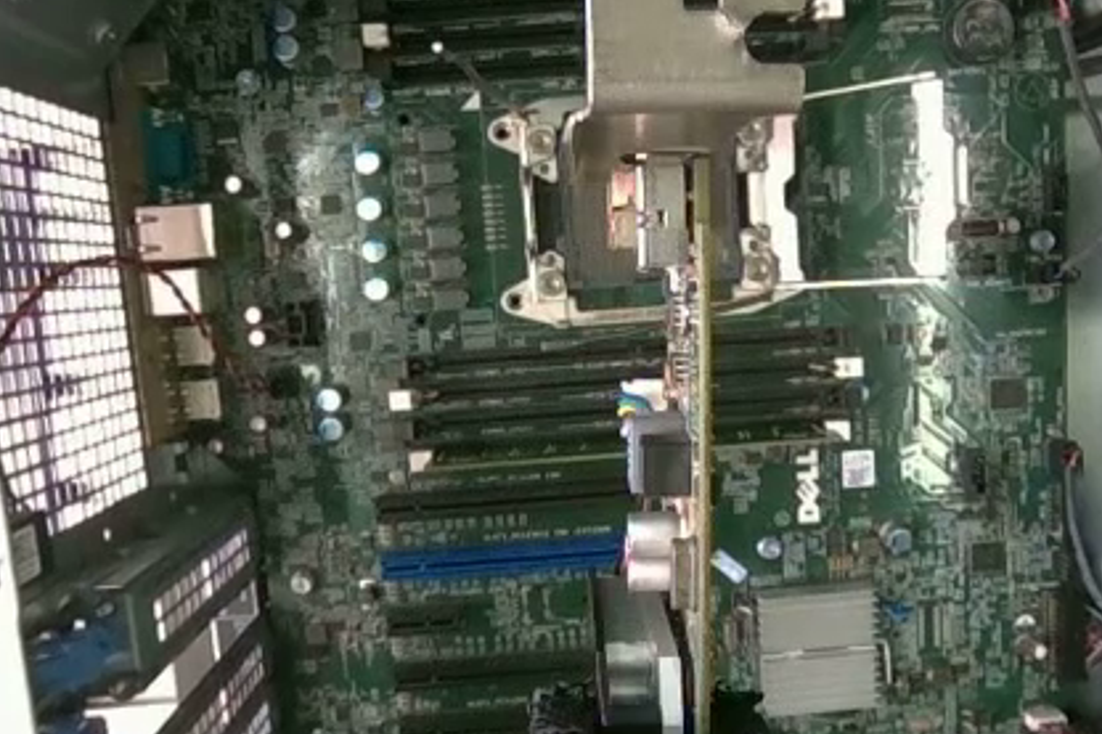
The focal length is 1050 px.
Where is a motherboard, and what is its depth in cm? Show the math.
Pixel: (430, 380)
Edges: (171, 380), (1063, 342)
Span in the image = sqrt((1063 - 171)**2 + (380 - 342)**2) = 893 px
True span ~ 30.4 cm
Distance = focal length * true span / span in the image = 1050 * 30.4 / 893 = 35.7 cm
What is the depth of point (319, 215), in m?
0.348
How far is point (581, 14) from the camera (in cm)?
33.9
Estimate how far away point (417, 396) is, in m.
0.345
